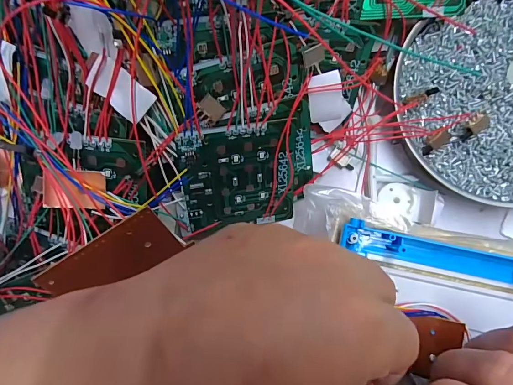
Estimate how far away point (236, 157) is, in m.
0.20
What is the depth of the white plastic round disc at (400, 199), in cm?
22.4
